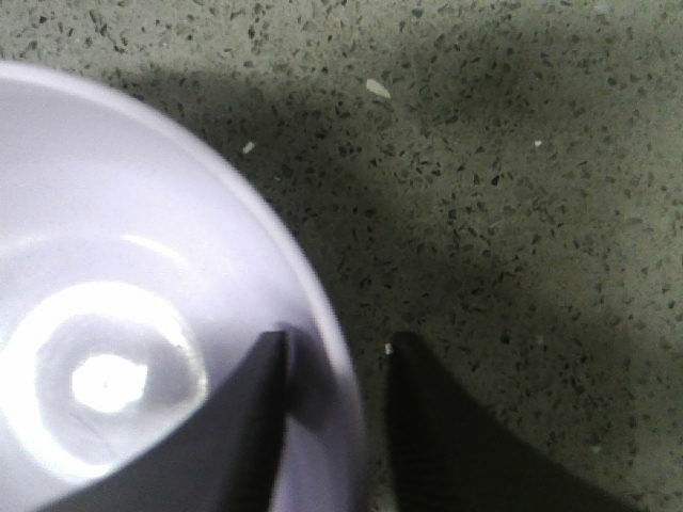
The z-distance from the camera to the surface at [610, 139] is 14.0 centimeters.
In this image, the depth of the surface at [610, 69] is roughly 14.0 centimeters.
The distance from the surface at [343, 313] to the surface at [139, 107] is 7.3 centimeters.
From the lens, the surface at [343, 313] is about 14.0 centimeters away.
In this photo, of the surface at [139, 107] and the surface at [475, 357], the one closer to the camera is the surface at [139, 107].
